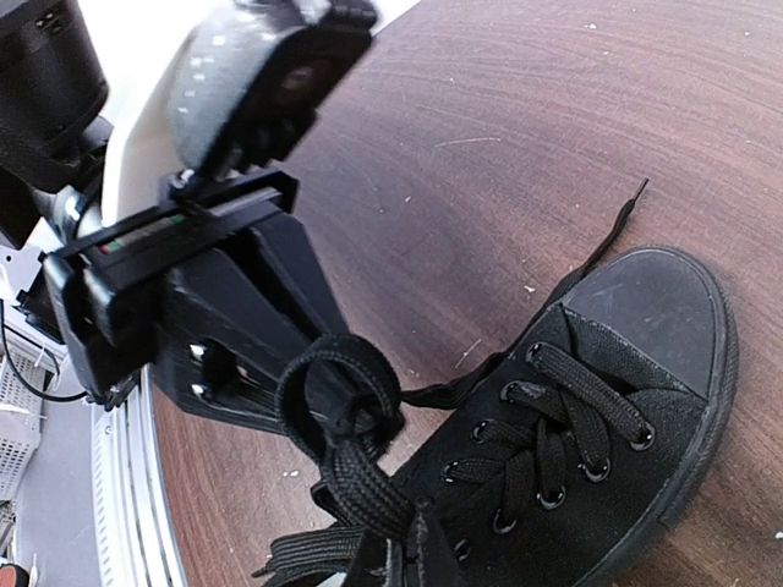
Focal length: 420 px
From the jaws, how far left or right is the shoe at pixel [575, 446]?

right: 5 cm

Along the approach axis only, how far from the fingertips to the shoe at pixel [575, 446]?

roughly 2 cm

